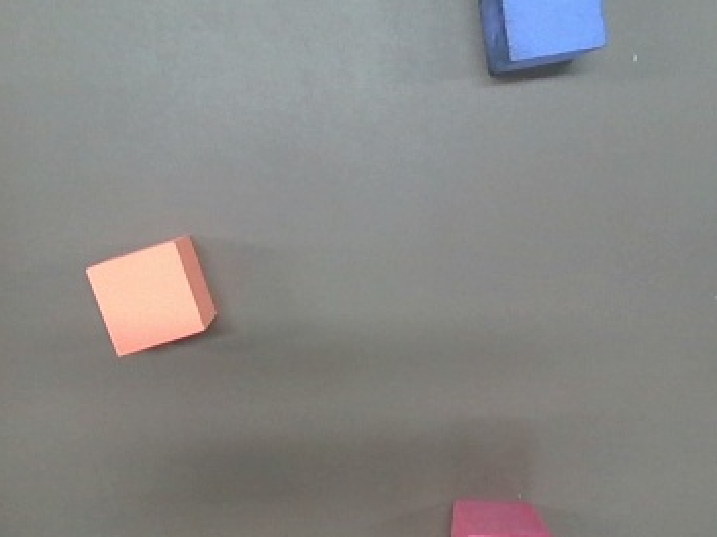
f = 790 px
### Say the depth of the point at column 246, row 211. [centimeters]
It's about 55.0 cm away.

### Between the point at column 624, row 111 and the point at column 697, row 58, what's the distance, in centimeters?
About 5.9 cm, straight-line.

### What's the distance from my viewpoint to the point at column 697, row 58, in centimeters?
It's roughly 55.5 cm from the lens.

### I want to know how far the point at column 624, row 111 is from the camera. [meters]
It's about 0.557 m away.

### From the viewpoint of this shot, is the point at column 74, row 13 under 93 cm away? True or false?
True

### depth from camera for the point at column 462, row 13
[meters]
It's roughly 0.543 m from the lens.

